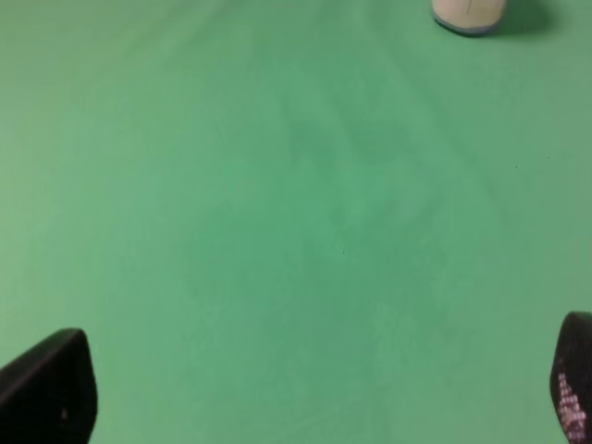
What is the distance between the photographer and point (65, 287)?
37.9cm

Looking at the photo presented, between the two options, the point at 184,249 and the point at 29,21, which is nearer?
the point at 184,249

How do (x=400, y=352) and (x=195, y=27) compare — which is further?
(x=195, y=27)

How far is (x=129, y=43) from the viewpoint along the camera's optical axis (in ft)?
1.64

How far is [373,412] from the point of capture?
0.33 m

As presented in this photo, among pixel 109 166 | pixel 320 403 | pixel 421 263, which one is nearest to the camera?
pixel 320 403

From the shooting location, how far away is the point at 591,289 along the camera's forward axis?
37.3 centimetres

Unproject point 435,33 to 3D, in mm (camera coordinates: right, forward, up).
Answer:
(124, 502, 164)

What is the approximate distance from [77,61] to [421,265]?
33.7 centimetres

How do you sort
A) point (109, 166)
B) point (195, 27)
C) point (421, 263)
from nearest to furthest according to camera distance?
point (421, 263)
point (109, 166)
point (195, 27)

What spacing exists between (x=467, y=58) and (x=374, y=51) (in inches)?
3.13

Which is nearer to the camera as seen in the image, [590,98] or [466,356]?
[466,356]

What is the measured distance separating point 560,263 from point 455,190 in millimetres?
86

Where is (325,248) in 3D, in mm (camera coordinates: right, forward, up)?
(21, 391, -21)

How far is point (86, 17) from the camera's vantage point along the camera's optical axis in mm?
518

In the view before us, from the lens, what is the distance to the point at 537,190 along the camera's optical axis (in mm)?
414

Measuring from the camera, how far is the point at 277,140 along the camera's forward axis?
44.2 centimetres

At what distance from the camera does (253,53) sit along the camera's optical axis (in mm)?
492

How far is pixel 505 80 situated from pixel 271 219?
0.768ft

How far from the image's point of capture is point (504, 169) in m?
0.42

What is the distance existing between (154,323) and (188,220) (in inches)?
3.09

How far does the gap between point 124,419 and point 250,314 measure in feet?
0.32

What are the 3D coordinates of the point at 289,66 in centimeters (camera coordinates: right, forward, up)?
(-0.4, 48.4, 13.1)
